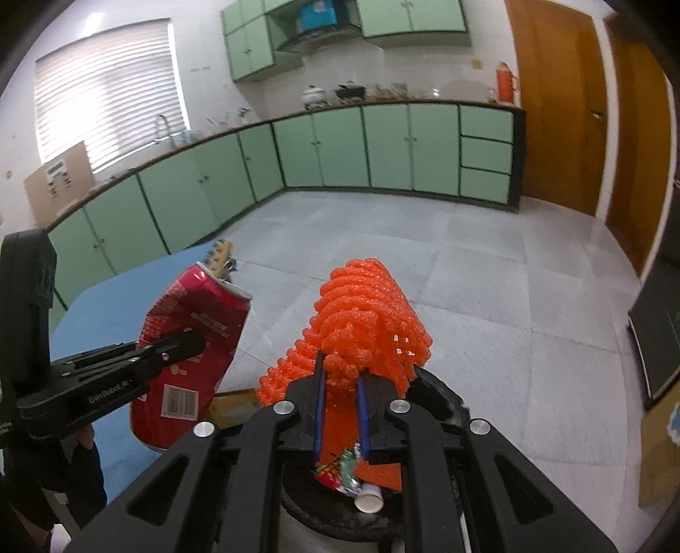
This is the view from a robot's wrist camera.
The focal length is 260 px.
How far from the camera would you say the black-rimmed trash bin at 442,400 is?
39.4 cm
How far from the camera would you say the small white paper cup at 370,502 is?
38.8 cm
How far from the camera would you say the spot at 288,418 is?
7.2 cm
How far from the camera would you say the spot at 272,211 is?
209.8 cm
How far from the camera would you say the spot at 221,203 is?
186.5 cm
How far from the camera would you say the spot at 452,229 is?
144.9 cm
